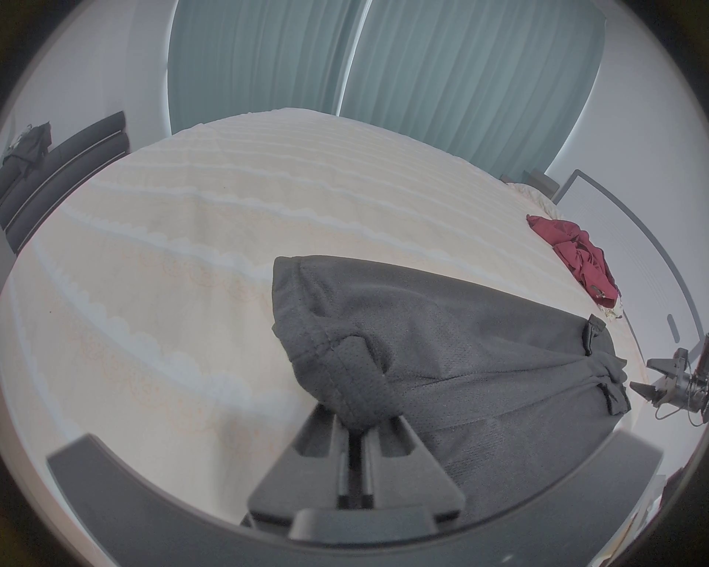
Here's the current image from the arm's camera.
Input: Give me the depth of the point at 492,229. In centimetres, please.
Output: 29.7 cm
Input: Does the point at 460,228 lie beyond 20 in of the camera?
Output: no
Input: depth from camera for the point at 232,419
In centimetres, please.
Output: 6.9 cm
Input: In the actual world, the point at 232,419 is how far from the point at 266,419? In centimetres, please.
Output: 1.7 cm
